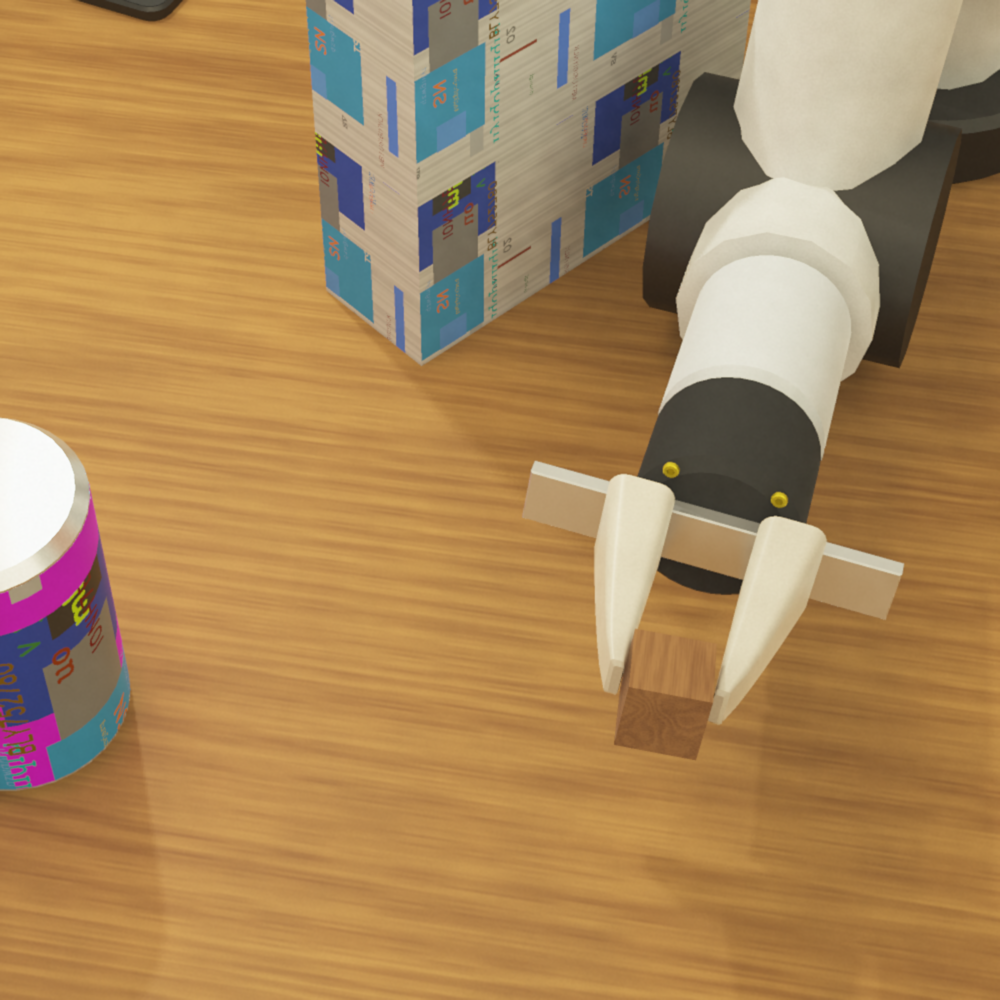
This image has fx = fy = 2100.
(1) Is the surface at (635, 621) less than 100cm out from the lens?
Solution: yep
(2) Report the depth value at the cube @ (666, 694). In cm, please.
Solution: About 58cm from the camera.
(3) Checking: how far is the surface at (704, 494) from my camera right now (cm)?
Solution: It's roughly 64cm from the lens.
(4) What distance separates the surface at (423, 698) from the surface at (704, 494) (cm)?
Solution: My estimate is 14cm.
